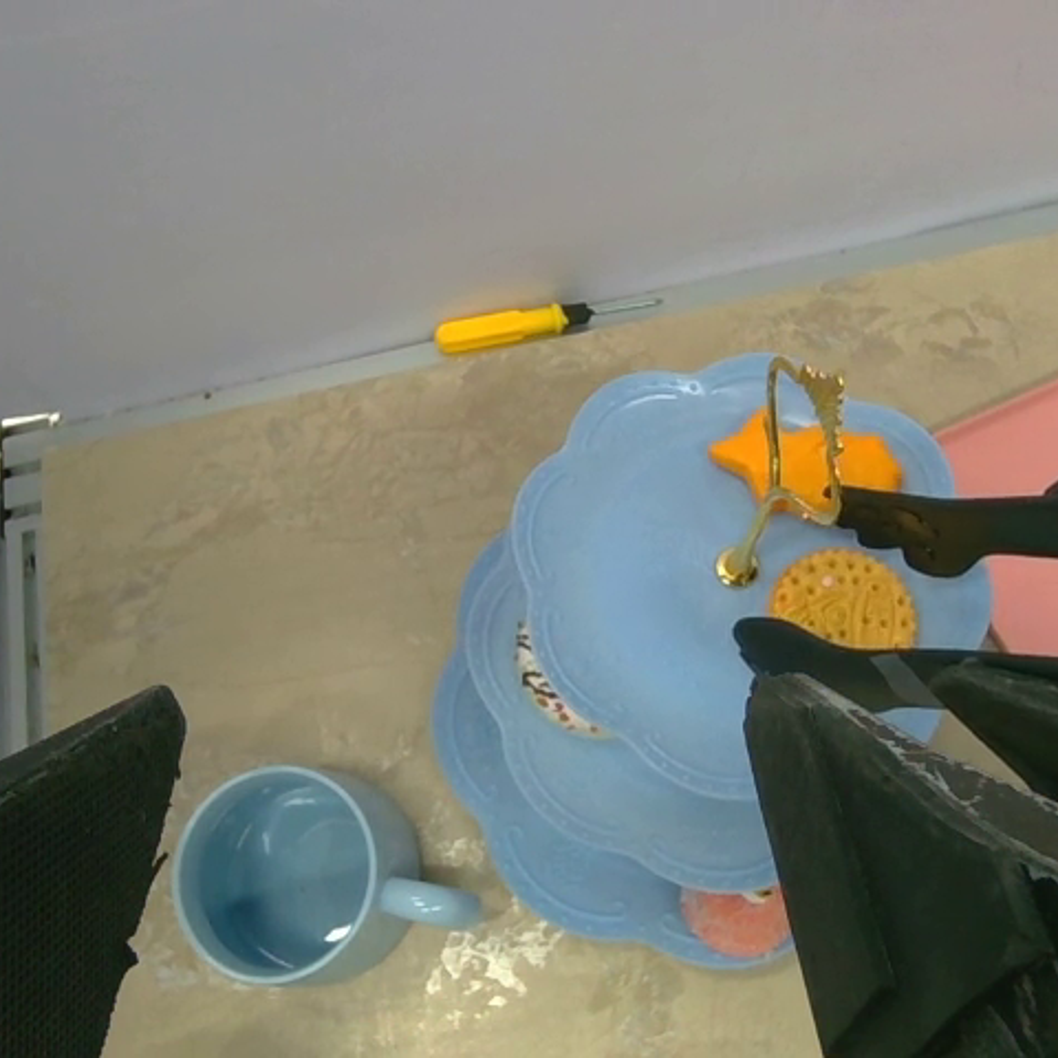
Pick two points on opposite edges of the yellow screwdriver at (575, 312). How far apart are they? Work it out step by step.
Real size ≈ 14.5 cm
Edge pixels: (435, 341), (655, 297)
Apparent size = √((655 − 435)² + (341 − 297)²) = 224 px
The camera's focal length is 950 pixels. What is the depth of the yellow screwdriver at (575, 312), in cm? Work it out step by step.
Depth = focal length × real size / apparent size = 950 × 14.5 / 224 = 61.5 cm
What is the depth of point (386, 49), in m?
0.430
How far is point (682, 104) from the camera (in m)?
0.493
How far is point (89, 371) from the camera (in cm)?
58.2
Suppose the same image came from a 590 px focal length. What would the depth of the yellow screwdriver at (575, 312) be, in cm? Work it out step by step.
Depth = focal length × real size / apparent size = 590 × 14.5 / 224 = 38.2 cm
